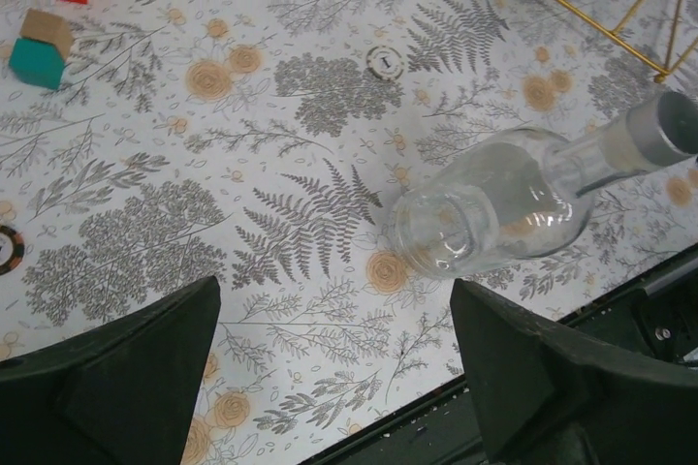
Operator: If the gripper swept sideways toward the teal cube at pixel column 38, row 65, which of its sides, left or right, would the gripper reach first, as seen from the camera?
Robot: Right.
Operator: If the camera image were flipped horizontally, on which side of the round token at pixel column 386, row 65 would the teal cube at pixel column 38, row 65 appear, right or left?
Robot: Right.
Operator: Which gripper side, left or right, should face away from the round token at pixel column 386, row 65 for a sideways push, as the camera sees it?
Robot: Left.
